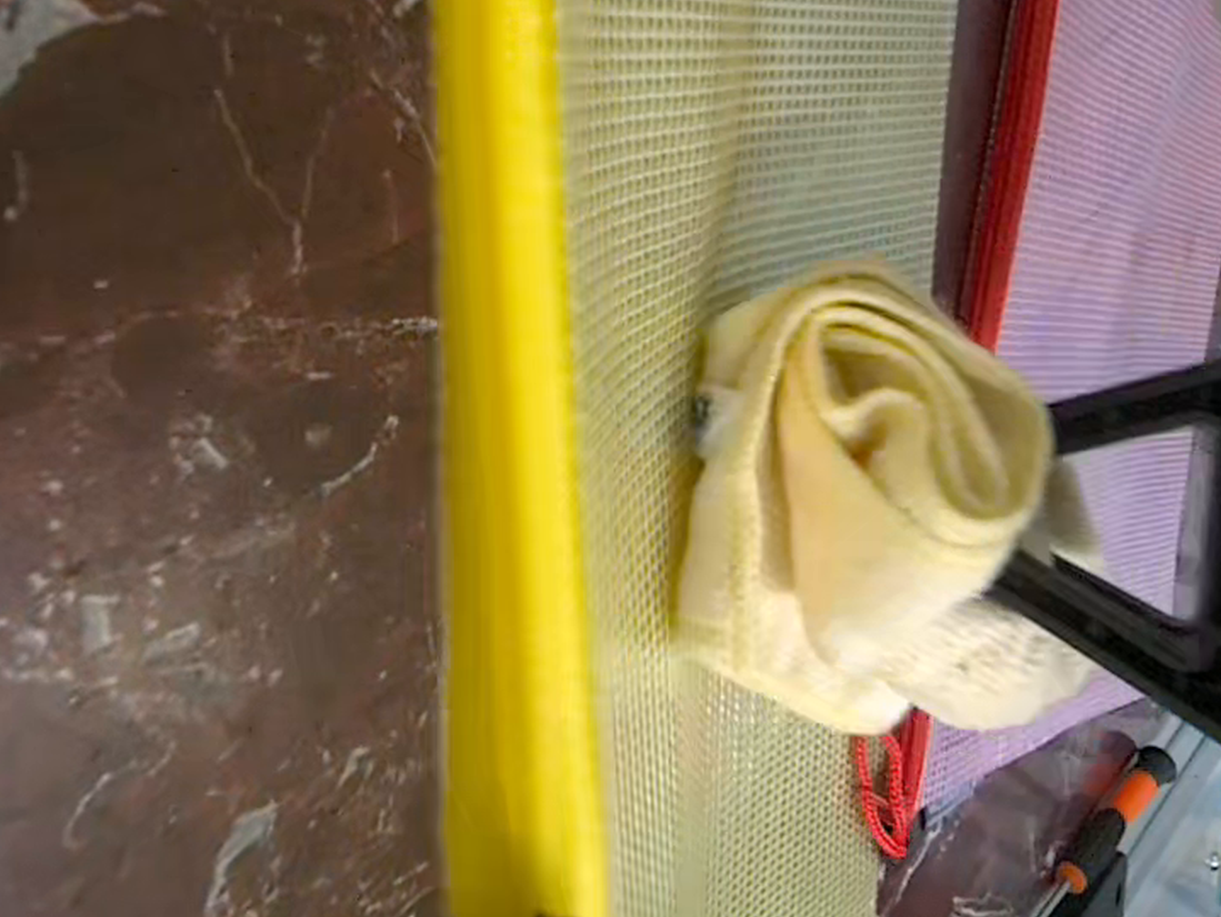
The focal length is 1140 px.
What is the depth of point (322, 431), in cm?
16.2
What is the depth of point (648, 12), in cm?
19.3
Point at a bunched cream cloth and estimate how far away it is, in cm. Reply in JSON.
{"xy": [866, 494], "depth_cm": 18.9}
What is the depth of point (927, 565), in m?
0.19
